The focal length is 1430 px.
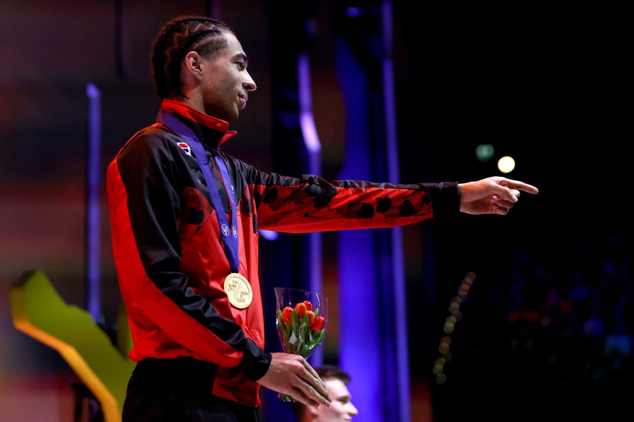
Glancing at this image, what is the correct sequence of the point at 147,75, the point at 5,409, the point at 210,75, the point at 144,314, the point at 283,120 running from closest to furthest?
the point at 144,314, the point at 210,75, the point at 5,409, the point at 147,75, the point at 283,120

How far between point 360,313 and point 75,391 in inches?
150

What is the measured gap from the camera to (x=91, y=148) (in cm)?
727

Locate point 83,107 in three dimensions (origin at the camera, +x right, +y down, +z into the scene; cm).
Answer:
(-118, -52, 723)

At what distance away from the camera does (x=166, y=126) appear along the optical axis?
3.50m

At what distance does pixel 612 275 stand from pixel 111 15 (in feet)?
27.6

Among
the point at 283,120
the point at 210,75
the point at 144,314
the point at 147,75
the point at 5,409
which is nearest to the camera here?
the point at 144,314

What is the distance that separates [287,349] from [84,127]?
3868mm

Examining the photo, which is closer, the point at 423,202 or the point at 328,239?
the point at 423,202

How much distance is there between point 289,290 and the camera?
3.69 m

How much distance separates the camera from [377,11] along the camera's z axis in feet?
35.7

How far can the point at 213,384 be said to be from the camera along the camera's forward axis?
3.10 m

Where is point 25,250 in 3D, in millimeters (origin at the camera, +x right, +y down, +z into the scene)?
(-1307, 179, 6422)

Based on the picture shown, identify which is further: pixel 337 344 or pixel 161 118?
pixel 337 344

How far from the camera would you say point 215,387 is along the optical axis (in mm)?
3102

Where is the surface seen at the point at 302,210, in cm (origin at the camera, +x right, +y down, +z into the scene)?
(-4, 0, 414)

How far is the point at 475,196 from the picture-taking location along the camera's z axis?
416 centimetres

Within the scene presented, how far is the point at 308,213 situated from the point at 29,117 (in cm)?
280

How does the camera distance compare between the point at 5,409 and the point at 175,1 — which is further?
the point at 175,1

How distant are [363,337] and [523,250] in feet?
33.0

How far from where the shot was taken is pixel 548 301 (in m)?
15.5

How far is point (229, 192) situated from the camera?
3.52m

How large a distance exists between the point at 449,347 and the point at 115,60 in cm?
1279
